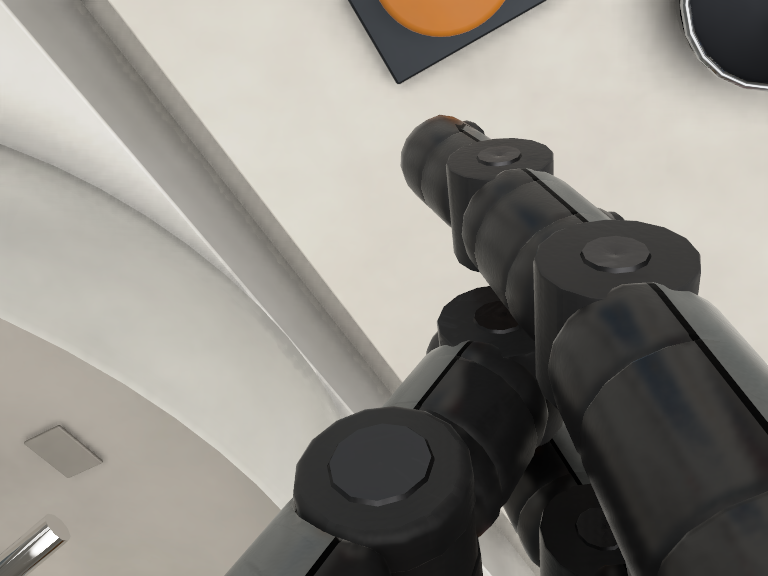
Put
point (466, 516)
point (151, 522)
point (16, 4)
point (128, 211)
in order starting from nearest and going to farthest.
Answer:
point (466, 516)
point (16, 4)
point (128, 211)
point (151, 522)

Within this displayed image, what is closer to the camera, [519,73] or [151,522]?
[519,73]

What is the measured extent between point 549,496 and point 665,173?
0.38 metres

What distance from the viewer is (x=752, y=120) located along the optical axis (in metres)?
0.41

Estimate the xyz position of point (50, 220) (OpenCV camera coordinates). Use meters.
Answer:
(-0.192, -0.039, 0.401)

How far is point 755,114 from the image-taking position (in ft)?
1.35

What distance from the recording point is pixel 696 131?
419 millimetres

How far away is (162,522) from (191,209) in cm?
31.3

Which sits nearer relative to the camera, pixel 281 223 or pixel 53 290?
pixel 53 290

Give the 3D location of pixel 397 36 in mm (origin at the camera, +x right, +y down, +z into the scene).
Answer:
(7, -137, 380)

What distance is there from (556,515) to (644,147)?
0.37m

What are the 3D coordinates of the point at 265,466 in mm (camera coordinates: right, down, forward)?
(-71, 107, 419)

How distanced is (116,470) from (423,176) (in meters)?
0.55

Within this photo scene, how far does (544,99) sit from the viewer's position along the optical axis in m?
0.41

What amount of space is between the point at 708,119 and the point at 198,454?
1.467 feet

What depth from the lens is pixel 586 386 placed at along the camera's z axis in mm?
66

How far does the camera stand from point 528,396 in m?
0.10

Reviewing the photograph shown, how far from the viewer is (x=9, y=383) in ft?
1.74

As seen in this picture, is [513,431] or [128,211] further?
[128,211]

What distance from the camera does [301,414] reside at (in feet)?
1.60

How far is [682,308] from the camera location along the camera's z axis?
0.07 metres

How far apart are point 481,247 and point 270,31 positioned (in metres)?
0.33

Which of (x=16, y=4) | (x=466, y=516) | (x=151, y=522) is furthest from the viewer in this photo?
(x=151, y=522)
